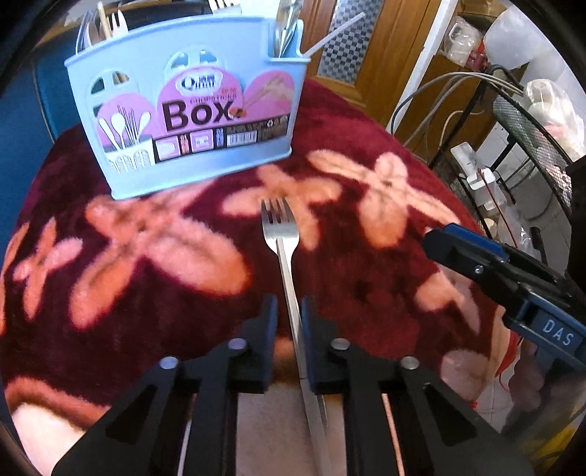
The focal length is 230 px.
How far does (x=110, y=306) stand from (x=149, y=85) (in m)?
0.148

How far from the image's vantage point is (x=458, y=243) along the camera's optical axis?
0.102 m

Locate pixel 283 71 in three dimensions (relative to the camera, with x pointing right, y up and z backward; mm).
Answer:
(-7, 135, -137)

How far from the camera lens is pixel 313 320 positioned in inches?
3.77

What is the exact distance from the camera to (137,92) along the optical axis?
0.098 metres

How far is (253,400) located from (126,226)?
15.4 cm

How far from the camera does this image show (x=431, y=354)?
0.126 m

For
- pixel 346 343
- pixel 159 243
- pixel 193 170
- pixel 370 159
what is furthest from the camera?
pixel 370 159

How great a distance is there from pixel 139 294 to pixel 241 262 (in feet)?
0.236

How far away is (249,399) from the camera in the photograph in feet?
0.325

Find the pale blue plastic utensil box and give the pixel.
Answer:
[187,121]

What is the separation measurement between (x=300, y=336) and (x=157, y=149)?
170mm

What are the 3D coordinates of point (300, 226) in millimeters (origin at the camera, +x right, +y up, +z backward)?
(6, 13, -168)

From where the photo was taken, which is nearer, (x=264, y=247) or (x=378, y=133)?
(x=264, y=247)

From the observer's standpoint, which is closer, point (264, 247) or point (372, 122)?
point (264, 247)

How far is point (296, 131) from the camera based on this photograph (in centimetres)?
25.7

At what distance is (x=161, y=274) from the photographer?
128 mm

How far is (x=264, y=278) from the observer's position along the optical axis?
13.9 centimetres
